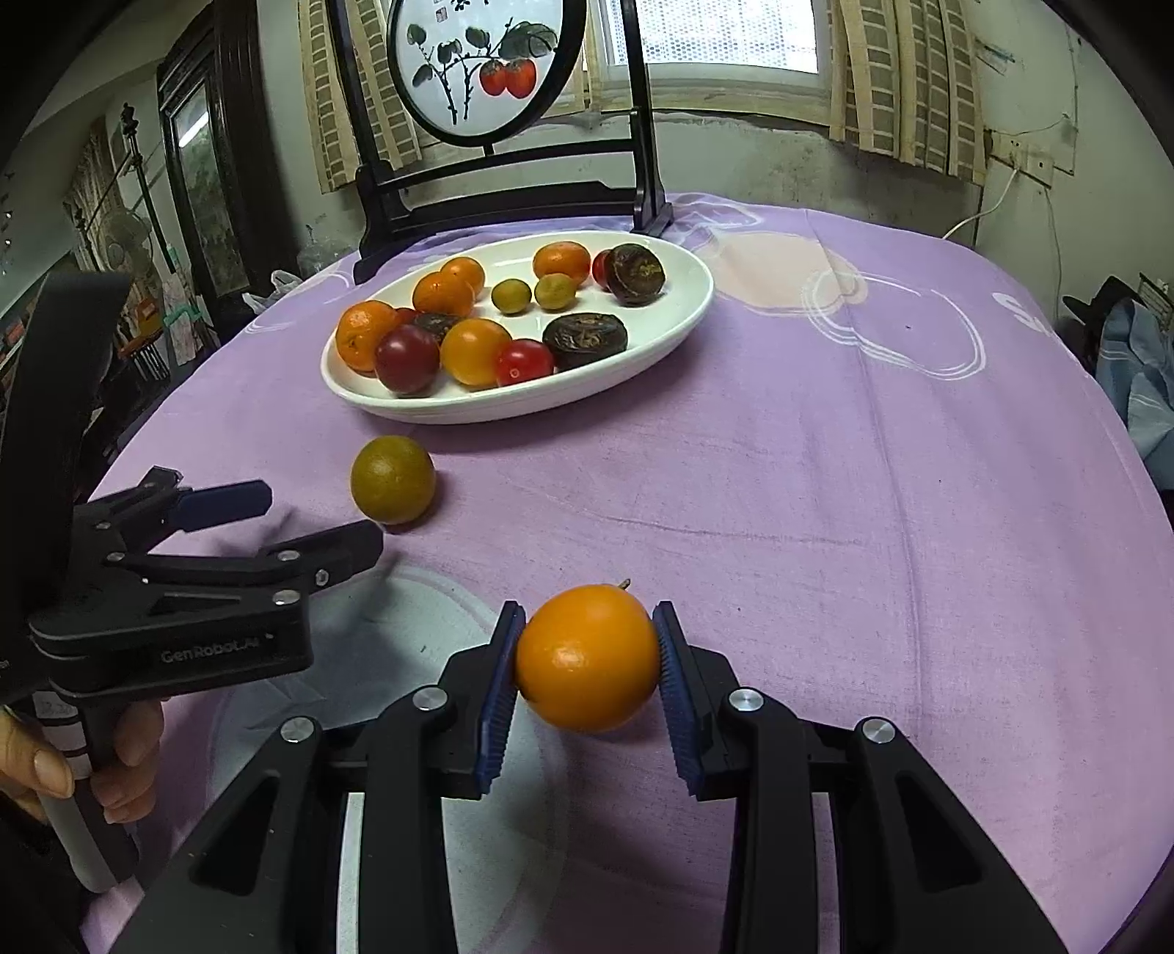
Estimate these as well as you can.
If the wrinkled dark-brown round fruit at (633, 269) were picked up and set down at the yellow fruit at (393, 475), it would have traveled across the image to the left.
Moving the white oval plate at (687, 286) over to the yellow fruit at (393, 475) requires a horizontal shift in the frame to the left.
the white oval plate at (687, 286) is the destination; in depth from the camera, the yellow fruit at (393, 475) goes farther
